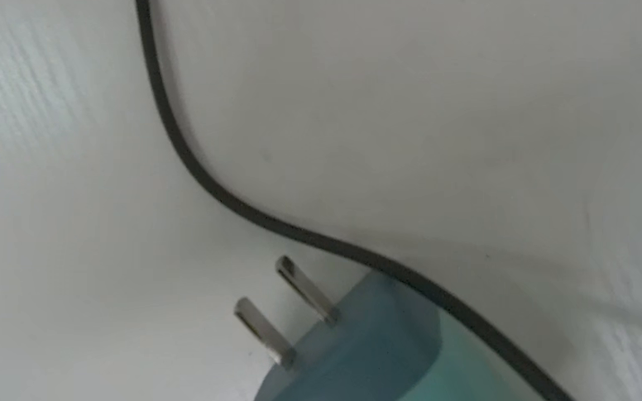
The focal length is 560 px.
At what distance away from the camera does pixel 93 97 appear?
128mm

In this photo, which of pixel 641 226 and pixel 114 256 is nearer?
pixel 641 226

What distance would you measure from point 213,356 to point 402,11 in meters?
0.085

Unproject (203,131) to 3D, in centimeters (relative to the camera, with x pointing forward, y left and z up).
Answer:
(12.4, 2.7, 1.5)

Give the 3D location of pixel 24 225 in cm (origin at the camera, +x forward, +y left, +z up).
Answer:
(13.6, 7.4, -0.6)

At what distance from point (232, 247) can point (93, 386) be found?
0.052m

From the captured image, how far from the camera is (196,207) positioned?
0.128 metres

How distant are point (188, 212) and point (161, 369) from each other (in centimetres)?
3.7

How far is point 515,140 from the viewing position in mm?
113

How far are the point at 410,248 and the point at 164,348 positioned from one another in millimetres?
64

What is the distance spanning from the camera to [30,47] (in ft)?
0.422

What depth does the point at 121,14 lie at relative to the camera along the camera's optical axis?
0.405ft

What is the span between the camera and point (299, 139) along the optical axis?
0.121 m

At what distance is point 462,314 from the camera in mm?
119

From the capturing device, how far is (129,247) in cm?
13.2

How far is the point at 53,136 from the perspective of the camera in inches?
5.16

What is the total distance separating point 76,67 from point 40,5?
0.016 metres

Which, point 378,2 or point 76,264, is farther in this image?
point 76,264

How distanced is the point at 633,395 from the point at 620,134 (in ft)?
0.165

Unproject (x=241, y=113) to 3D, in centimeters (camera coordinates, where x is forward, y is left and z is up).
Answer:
(12.2, 1.8, 1.8)
